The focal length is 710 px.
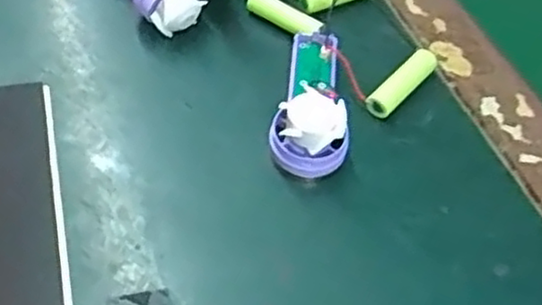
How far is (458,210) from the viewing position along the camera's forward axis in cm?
38.9

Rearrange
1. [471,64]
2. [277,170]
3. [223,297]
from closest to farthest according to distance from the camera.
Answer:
1. [223,297]
2. [277,170]
3. [471,64]

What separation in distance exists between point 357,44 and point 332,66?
0.130 feet

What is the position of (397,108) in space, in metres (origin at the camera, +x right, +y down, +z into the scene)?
(0.069, -0.026, 0.425)

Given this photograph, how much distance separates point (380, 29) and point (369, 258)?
16.6 cm

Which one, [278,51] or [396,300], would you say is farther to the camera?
[278,51]

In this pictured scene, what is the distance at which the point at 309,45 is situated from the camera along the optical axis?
44.1 cm

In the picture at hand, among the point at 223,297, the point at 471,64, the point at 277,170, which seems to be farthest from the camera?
the point at 471,64

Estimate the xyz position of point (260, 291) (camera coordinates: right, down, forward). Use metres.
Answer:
(-0.007, 0.066, 0.358)

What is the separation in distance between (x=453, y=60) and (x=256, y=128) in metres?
0.127

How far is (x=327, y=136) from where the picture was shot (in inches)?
14.51

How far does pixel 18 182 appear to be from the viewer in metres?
0.365

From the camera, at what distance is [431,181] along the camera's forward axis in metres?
0.399

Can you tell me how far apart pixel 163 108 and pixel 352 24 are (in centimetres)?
14.2

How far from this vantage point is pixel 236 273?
1.189ft

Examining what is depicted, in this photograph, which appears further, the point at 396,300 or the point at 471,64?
the point at 471,64

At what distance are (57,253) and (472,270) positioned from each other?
199 millimetres

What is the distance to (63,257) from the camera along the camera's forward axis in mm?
350

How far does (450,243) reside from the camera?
37.8 cm

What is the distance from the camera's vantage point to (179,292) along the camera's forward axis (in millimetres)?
351

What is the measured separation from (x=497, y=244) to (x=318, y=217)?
0.084 m

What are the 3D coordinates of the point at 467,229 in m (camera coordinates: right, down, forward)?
(0.093, 0.036, 0.381)

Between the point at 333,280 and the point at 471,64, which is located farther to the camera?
the point at 471,64
